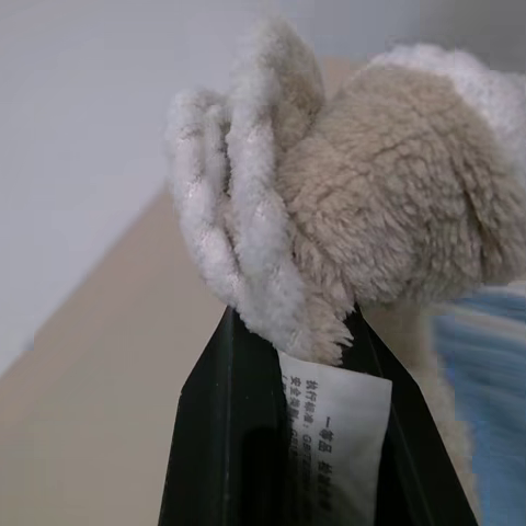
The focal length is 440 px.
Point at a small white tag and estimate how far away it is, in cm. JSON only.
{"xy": [338, 406], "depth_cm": 6.2}
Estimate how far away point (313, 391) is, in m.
0.063
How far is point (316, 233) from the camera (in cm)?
6.8
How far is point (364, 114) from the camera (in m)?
0.077
